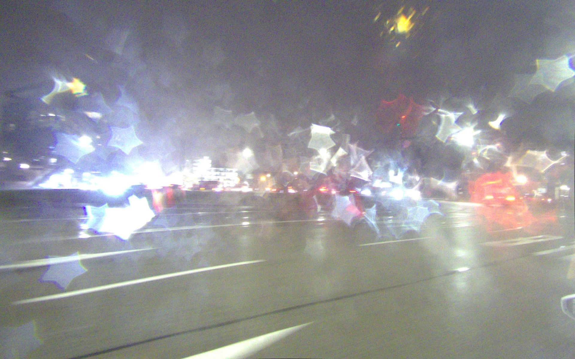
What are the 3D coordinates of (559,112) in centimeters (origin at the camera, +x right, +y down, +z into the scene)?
(2051, -502, 2239)

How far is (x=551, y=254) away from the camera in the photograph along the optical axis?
6789mm

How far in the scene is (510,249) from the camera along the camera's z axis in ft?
23.5

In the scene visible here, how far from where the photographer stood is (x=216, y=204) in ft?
48.6

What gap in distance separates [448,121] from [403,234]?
2002cm

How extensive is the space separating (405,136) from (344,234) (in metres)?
21.1

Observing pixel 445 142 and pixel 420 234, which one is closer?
pixel 420 234

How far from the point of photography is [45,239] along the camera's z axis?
660 centimetres

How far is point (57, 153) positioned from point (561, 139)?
74.5m

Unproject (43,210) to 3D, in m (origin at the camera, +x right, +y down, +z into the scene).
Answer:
(-9.55, 1.06, 11.43)

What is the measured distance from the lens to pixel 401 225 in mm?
10540

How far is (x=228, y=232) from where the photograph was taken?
26.3 ft

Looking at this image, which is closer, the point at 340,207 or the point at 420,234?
the point at 420,234

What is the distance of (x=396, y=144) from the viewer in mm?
26899

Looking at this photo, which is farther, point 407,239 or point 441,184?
point 441,184

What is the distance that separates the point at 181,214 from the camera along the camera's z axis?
36.7 ft

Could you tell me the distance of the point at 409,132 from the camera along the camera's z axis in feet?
86.9

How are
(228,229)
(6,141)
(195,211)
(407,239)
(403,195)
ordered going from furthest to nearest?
(403,195) > (6,141) > (195,211) > (228,229) > (407,239)

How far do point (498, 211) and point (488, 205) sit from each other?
932 millimetres

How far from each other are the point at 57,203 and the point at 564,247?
18937 mm

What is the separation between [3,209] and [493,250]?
16.1 m

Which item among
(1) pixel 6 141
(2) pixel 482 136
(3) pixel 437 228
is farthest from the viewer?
(1) pixel 6 141

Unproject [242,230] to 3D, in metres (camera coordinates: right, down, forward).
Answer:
(-1.35, 1.35, 8.48)
